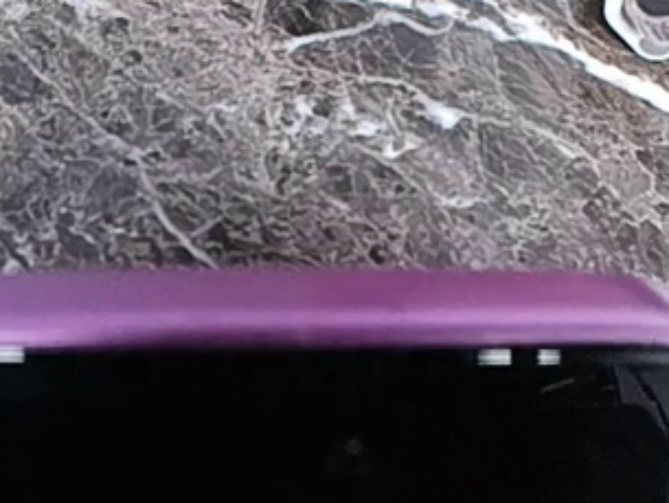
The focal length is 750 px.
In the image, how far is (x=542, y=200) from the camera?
175 millimetres

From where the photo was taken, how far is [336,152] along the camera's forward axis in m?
0.171

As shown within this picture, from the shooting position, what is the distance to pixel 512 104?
7.21 inches

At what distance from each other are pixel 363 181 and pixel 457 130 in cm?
2.8

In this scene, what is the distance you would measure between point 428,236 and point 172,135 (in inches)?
2.42

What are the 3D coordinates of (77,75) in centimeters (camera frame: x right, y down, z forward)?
(-5.9, -4.3, 16.9)

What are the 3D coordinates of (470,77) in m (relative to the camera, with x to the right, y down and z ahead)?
(0.034, -0.043, 0.184)

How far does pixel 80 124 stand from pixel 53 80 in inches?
0.58

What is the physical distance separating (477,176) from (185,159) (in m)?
0.067

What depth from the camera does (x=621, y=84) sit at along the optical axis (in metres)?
0.191

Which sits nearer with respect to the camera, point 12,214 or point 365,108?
point 12,214

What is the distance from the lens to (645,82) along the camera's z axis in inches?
7.61

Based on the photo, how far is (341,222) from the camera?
0.542ft

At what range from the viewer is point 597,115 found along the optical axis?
18.6 cm

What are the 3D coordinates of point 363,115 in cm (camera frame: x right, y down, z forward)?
(0.7, -3.2, 17.5)

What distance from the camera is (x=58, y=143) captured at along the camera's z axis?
16.3 centimetres

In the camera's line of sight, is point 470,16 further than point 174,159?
Yes

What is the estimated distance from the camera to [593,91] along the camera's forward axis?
189 millimetres

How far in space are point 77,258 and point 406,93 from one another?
0.086 metres

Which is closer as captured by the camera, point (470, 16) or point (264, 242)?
point (264, 242)
